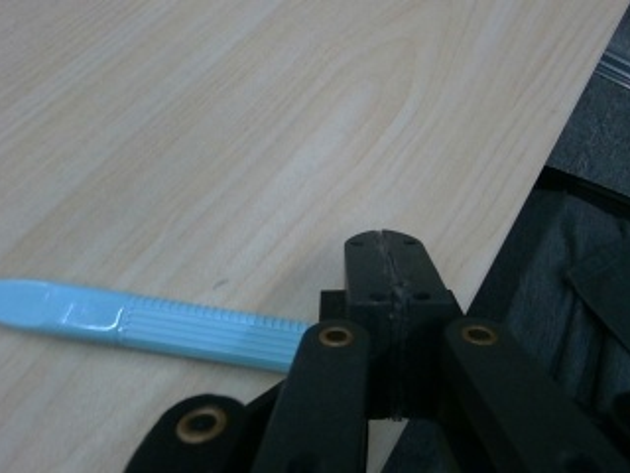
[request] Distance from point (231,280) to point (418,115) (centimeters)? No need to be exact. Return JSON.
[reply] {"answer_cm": 8}
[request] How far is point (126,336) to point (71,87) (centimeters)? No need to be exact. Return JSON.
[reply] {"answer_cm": 8}
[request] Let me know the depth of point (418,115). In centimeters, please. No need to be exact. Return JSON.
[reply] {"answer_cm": 14}
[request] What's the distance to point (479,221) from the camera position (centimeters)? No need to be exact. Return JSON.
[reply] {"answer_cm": 12}
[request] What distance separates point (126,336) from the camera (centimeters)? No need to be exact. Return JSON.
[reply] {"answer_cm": 11}
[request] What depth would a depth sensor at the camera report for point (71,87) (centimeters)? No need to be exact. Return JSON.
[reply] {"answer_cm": 14}
